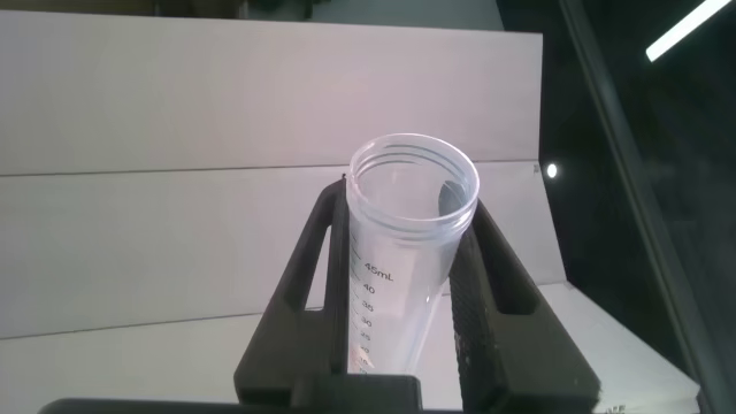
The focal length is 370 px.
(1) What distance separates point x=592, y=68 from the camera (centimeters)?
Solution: roughly 313.0 cm
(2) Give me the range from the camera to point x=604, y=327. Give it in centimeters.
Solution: roughly 99.6 cm
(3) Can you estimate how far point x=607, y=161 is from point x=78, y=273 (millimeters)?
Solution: roughly 3368 mm
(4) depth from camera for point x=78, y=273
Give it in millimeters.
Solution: roughly 894 mm
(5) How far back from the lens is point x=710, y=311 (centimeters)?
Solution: roughly 239.3 cm
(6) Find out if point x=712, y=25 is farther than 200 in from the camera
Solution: no
